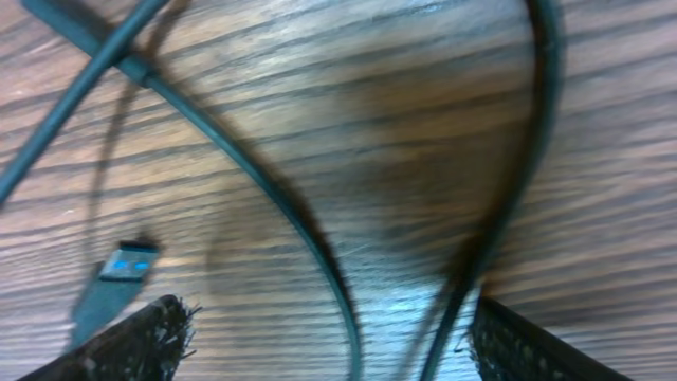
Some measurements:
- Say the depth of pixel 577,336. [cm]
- 9.3 centimeters.
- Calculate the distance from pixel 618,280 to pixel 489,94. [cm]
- 5.9 centimeters.
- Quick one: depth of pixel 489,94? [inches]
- 3.1 inches.
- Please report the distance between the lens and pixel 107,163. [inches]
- 4.2 inches.
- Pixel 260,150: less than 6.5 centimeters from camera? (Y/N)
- N.
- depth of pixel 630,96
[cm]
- 7.4 centimeters.
